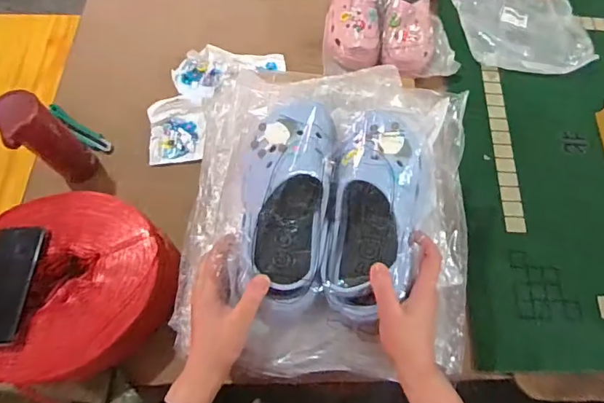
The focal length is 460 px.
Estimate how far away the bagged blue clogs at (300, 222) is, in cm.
56.2
